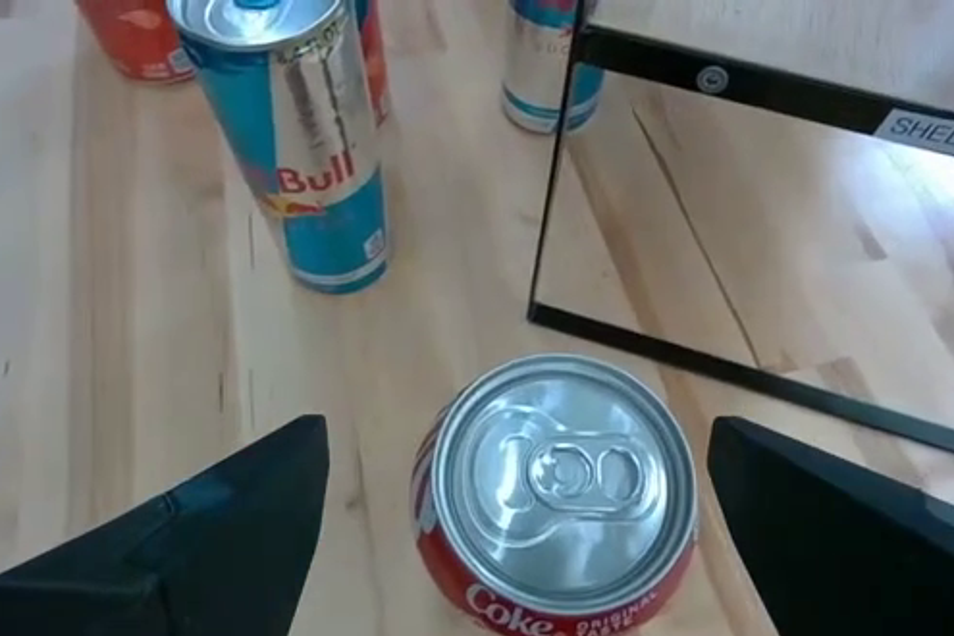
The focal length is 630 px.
If a finger tracing straight across the picture must touch the orange-red can seen at [143, 51] before the red Coca-Cola can seen at [554, 490], does it start from the left or right?
A: right B: left
Answer: B
Suppose the frame were flipped horizontally; would the red Coca-Cola can seen at [554, 490] then be leftward of the Red Bull can seen at [272, 49]?
A: no B: yes
Answer: B
If y grows downward from the top of the photo, does the Red Bull can seen at [272, 49] have a bigger y than the red Coca-Cola can seen at [554, 490]?
A: no B: yes
Answer: A
After a quarter turn clockwise of the image, which of the red Coca-Cola can seen at [554, 490] or the Red Bull can seen at [272, 49] lies closer to the right edge?
A: the red Coca-Cola can B: the Red Bull can
Answer: B
Does the orange-red can seen at [143, 51] fail to be farther from the camera than the Red Bull can seen at [272, 49]?
A: no B: yes
Answer: A
